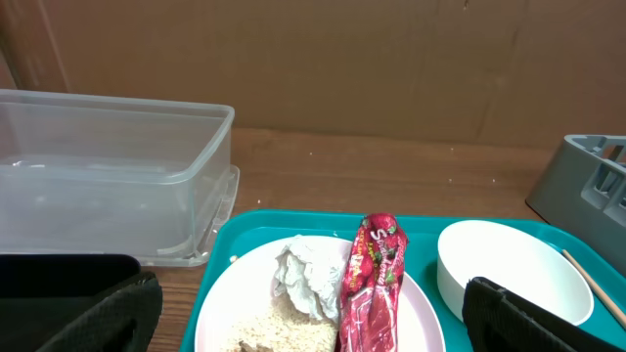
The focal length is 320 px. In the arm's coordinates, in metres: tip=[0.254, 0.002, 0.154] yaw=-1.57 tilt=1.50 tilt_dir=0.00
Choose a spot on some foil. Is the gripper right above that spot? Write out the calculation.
Foil: at (308, 279)
Spot straight below the gripper: below the image
Offset right in the image: about 0.006 m
Offset up in the image: about 0.117 m
Image right, in the arm's axes = (cos(yaw), sin(yaw)) = (cos(-1.57), sin(-1.57)) = (0.001, -1.000)
Image up, in the arm's axes = (-sin(yaw), cos(yaw)) = (1.000, 0.001)
Move = offset right * image right + offset up * image up = 0.006 * (0.001, -1.000) + 0.117 * (1.000, 0.001) = (0.117, -0.006) m
New position = tip + move = (0.254, 0.002) + (0.117, -0.006) = (0.371, -0.004) m
Length of the move = sqrt(0.117^2 + (-0.006)^2) = 0.117 m
Lined up (within 0.02 m)? 0.117 >= 0.02, so no
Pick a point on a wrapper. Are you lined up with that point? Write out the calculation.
Wrapper: at (372, 284)
Spot straight below the gripper: below the image
Offset right in the image: about 0.056 m
Offset up in the image: about 0.108 m
Image right, in the arm's axes = (cos(yaw), sin(yaw)) = (cos(-1.57), sin(-1.57)) = (0.001, -1.000)
Image up, in the arm's axes = (-sin(yaw), cos(yaw)) = (1.000, 0.001)
Move = offset right * image right + offset up * image up = 0.056 * (0.001, -1.000) + 0.108 * (1.000, 0.001) = (0.108, -0.056) m
New position = tip + move = (0.254, 0.002) + (0.108, -0.056) = (0.362, -0.054) m
Length of the move = sqrt(0.108^2 + (-0.056)^2) = 0.122 m
Lined up (within 0.02 m)? 0.122 >= 0.02, so no
